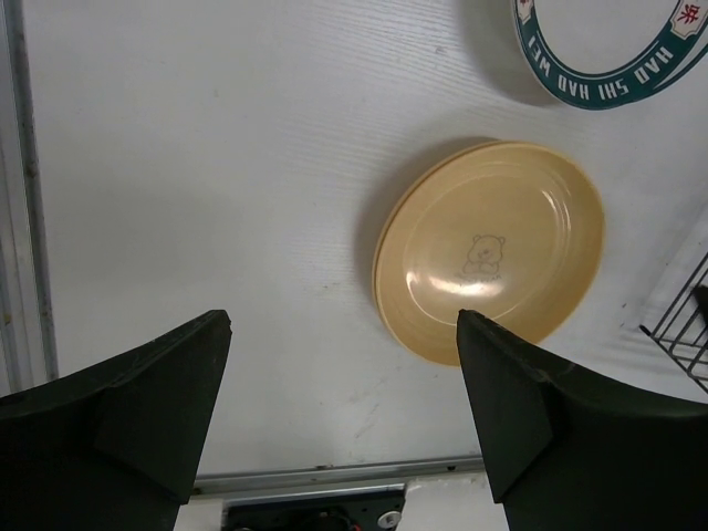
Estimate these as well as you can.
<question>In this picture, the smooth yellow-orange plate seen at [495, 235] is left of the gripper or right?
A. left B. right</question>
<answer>B</answer>
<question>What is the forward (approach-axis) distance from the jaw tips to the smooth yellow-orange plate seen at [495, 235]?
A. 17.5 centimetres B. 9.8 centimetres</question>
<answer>A</answer>
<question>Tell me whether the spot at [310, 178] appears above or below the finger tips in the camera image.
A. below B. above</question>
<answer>B</answer>
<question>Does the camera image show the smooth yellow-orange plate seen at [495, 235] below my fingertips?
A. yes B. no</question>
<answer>B</answer>
